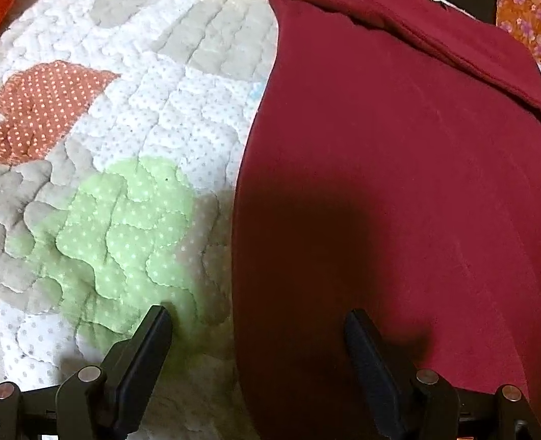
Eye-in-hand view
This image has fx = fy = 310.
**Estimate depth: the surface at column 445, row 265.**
The estimated depth of the surface at column 445, row 265 from the camera is 14.4 cm.

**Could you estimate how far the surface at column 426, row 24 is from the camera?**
The distance between the lens and the surface at column 426, row 24 is 26.2 cm.

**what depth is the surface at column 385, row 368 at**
Judging by eye, the surface at column 385, row 368 is 7.8 cm from the camera.

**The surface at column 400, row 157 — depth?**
The picture puts the surface at column 400, row 157 at a depth of 16.8 cm.

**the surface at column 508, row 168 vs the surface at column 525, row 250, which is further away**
For the surface at column 508, row 168 versus the surface at column 525, row 250, the deeper object is the surface at column 508, row 168.

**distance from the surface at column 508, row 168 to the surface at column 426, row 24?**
distance from the surface at column 508, row 168 to the surface at column 426, row 24 is roughly 18.3 cm

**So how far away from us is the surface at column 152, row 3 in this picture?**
The camera is separated from the surface at column 152, row 3 by 20.8 cm.

